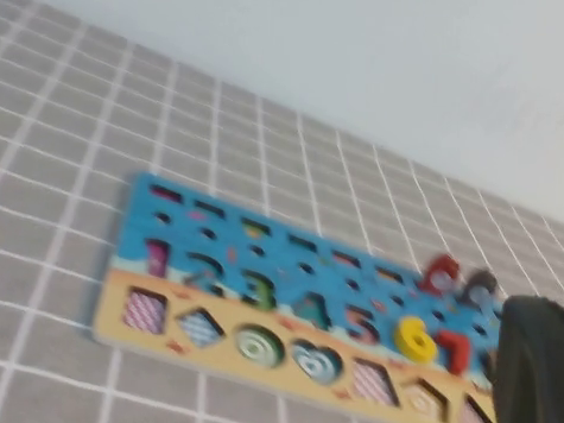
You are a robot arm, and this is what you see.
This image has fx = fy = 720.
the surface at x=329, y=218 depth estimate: 57.8 cm
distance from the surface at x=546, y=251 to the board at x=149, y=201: 43.3 cm
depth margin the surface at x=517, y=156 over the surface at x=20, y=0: 12.2 cm
